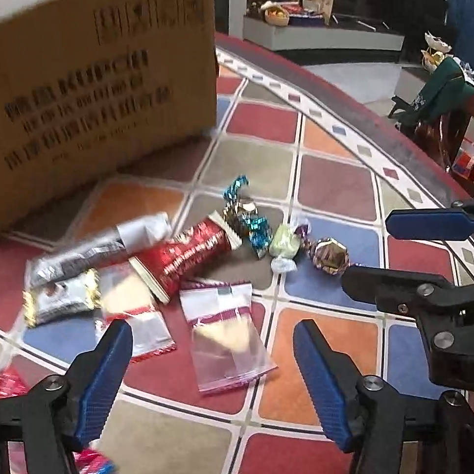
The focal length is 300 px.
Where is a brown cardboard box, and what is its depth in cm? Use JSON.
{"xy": [70, 89], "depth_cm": 16.1}
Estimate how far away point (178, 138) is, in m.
0.249
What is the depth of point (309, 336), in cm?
10.0
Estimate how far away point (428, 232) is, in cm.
13.9
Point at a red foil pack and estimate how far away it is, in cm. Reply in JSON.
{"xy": [165, 264], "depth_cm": 17.1}
